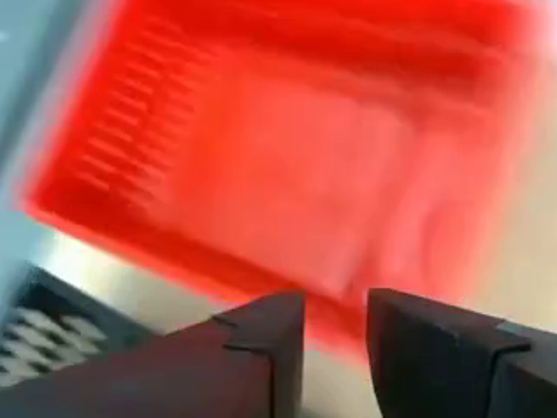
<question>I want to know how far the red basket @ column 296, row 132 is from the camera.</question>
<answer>From where the picture was taken, the red basket @ column 296, row 132 is about 445 millimetres away.</answer>
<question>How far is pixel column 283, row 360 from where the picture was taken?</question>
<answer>Along the camera's viewing axis, pixel column 283, row 360 is 75 millimetres out.</answer>
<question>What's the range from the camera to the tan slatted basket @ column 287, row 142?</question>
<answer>No tan slatted basket in view, so I can't say.</answer>
